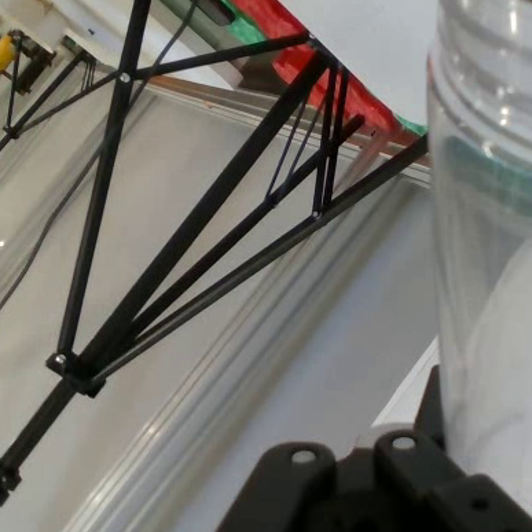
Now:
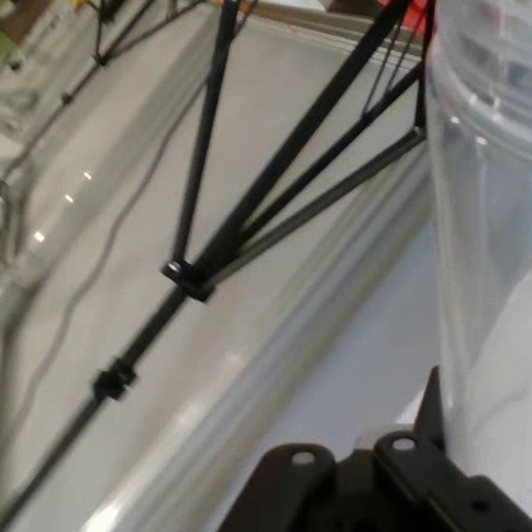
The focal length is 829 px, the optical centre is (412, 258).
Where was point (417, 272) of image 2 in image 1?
[325, 355]
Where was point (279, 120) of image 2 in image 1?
[193, 194]
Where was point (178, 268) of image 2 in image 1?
[63, 361]
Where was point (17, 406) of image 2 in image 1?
out of view
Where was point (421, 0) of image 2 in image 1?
[324, 82]
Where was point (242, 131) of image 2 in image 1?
[156, 205]
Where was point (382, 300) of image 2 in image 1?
[290, 385]
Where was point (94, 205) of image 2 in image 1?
[1, 281]
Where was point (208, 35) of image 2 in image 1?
hidden
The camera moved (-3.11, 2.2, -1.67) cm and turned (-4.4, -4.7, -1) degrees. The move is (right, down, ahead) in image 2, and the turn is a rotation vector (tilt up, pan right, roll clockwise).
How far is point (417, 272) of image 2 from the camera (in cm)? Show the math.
Match in image 1: (325, 355)
Lens distortion: small
Without the rotation = (325, 355) rotated by (4.4, 4.7, 1) degrees = (393, 290)
Disparity in x = 393 - 417 = -24 px
Pixels from centre = 393 - 412 = -19 px
Depth = (focal length * move right - pixels from centre * move ahead) / disparity = (829 * (-3.11) - (-19) * (-1.67)) / (-24) = (-2578.19 - 31.73) / (-24) = -2609.92 / (-24) = 108.7 cm
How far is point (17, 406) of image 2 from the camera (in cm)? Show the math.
Match in image 1: out of view, so can't triangulate
Depth ≈ 258.3 cm
